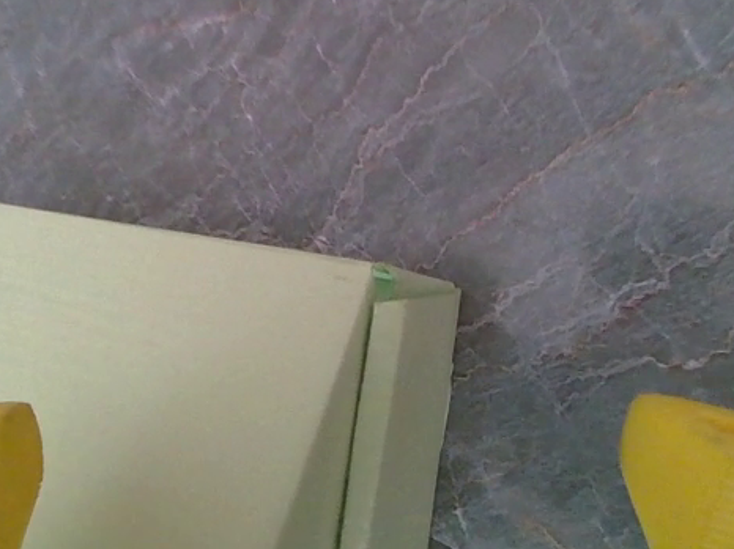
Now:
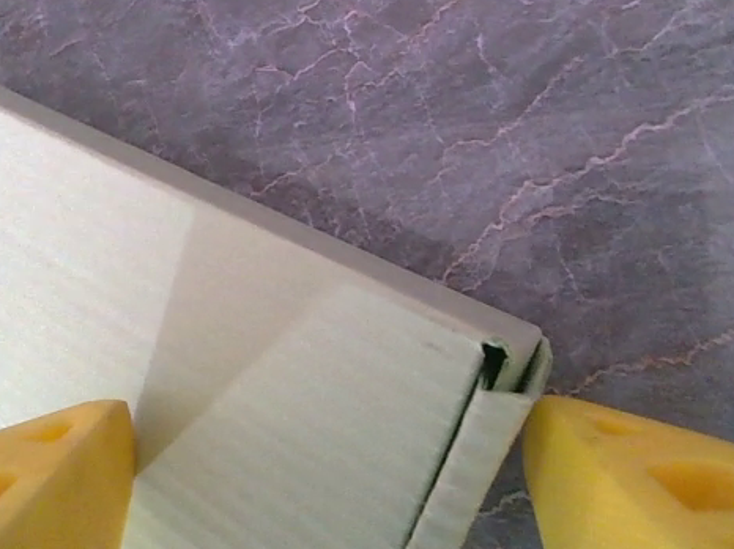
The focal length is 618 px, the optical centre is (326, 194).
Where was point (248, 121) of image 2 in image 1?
[184, 150]
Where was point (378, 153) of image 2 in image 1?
[273, 142]
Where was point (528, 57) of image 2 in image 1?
[350, 48]
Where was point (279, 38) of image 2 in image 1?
[194, 87]
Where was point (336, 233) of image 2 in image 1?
[258, 208]
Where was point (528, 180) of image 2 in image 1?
[370, 127]
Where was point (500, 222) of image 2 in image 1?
[359, 162]
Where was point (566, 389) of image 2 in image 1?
[430, 262]
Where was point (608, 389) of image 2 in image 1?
[456, 251]
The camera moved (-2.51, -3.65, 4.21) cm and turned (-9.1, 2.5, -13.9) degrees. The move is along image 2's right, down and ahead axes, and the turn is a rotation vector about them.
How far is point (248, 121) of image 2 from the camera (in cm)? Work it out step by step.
Same point in image 1: (184, 150)
Lens distortion: small
Corrected for the turn = (184, 150) rotated by (9.1, -2.5, 13.9) degrees = (179, 11)
Disparity in y = 11 − 121 = -110 px
Pixels from centre = 11 − 194 = -183 px
Depth = (focal length × move down − pixels from centre × move ahead) ÷ disparity = (618 × (-3.65) − (-183) × 4.21) ÷ (-110) = (-2255.7 − (-770.43)) ÷ (-110) = -1485.27 ÷ (-110) = 13.5 cm
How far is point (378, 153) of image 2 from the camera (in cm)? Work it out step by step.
Same point in image 1: (273, 142)
Lens distortion: small
Corrected for the turn = (273, 142) rotated by (9.1, -2.5, 13.9) degrees = (271, 26)
Disparity in y = 26 − 153 = -127 px
Pixels from centre = 26 − 194 = -168 px
Depth = (focal length × move down − pixels from centre × move ahead) ÷ disparity = (618 × (-3.65) − (-168) × 4.21) ÷ (-127) = (-2255.7 − (-707.28)) ÷ (-127) = -1548.42 ÷ (-127) = 12.2 cm
